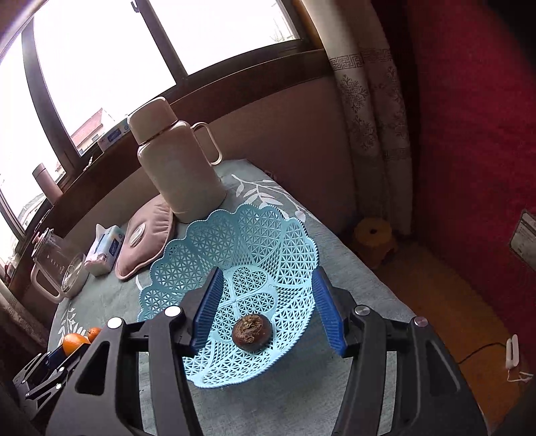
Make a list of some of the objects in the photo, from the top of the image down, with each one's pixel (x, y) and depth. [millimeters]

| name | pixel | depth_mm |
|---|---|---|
| patterned curtain | [387, 88] | 524 |
| beige thermos jug | [169, 152] | 313 |
| pink hot water bag | [148, 232] | 343 |
| brown stool | [373, 238] | 859 |
| tissue pack | [101, 258] | 365 |
| blue plastic basket | [267, 260] | 246 |
| brown round vegetable | [251, 333] | 165 |

